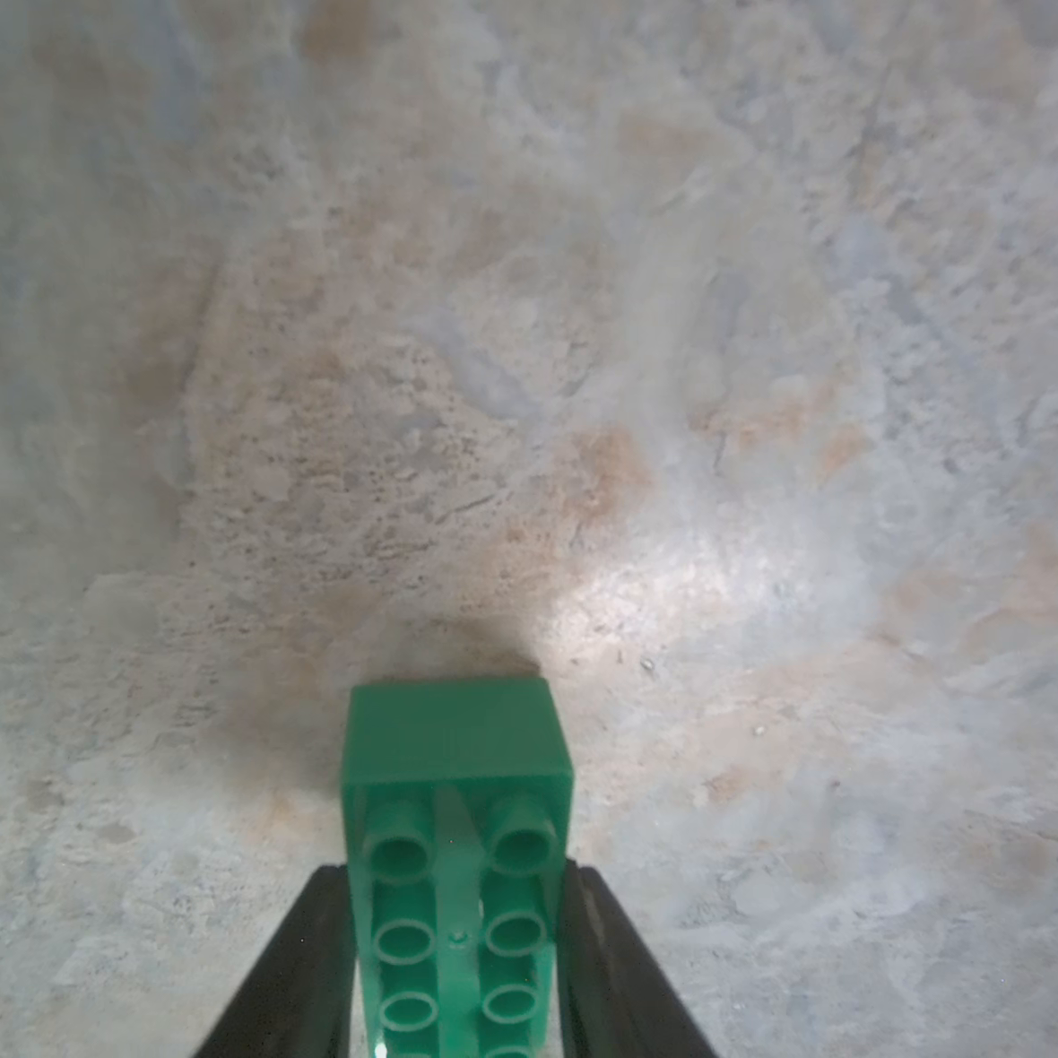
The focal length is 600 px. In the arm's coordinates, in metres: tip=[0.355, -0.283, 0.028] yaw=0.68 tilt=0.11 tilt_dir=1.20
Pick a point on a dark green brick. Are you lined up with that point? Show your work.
Dark green brick: pixel (460, 783)
Where the gripper would land: (463, 888)
Error right in the image: about -0.001 m
Error up in the image: about 0.027 m
Image right, in the arm's axes = (cos(yaw), sin(yaw)) = (cos(0.68), sin(0.68)) = (0.778, 0.629)
Image up, in the arm's axes = (-sin(yaw), cos(yaw)) = (-0.629, 0.778)
Move = error right * image right + error up * image up = -0.001 * (0.778, 0.629) + 0.027 * (-0.629, 0.778) = (-0.018, 0.020) m
New position = tip + move = (0.355, -0.283) + (-0.018, 0.020) = (0.337, -0.263) m
Length of the move = sqrt((-0.018)^2 + 0.020^2) = 0.027 m
Lined up (within 0.02 m)? 0.027 >= 0.02, so no
